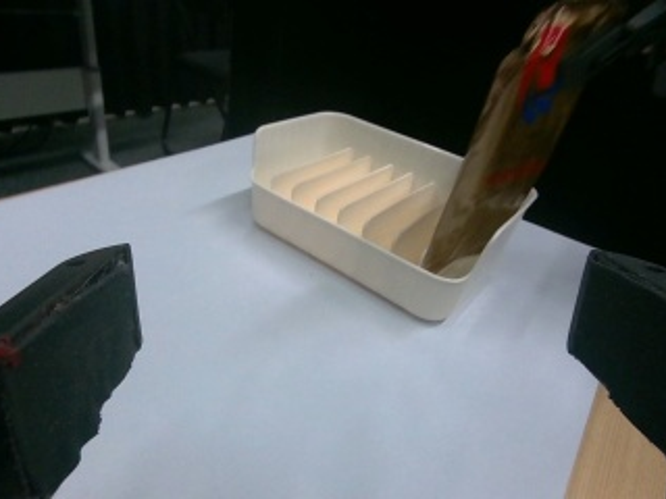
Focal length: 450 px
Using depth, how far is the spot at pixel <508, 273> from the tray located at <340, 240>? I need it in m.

0.188 m

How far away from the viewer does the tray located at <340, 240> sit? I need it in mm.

373 mm

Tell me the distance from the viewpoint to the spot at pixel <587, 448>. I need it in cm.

30.7 cm

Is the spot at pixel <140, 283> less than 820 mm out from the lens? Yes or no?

Yes

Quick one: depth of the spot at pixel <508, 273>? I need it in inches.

17.8 in

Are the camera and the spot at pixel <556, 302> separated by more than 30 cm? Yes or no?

Yes

